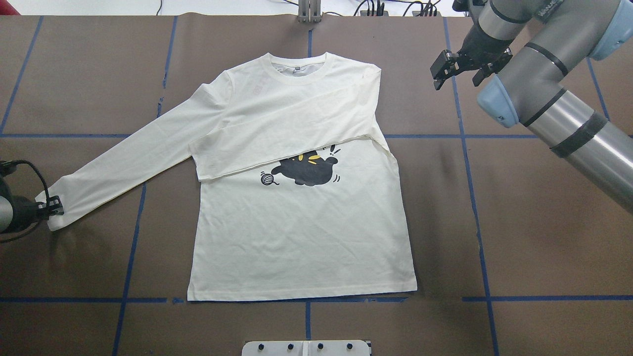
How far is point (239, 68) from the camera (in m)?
0.969
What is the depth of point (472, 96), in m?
0.943
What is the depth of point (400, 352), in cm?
72.1
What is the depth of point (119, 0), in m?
1.190
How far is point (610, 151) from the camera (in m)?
0.475
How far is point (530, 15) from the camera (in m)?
0.543
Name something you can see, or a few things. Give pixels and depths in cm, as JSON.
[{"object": "aluminium frame post", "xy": [309, 11], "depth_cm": 99.1}, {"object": "white mounting column", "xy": [335, 347], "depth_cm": 71.1}]
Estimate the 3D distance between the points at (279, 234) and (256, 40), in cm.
57.4
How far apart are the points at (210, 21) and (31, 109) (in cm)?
53.3
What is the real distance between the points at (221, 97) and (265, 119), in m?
0.140
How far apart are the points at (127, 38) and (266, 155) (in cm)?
56.2
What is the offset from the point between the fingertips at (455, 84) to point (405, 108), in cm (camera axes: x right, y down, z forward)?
-6.9, 2.1, 16.4
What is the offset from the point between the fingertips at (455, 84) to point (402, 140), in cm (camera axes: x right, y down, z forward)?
-8.6, 11.0, 13.0
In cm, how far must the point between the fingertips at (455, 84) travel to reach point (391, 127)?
19.5
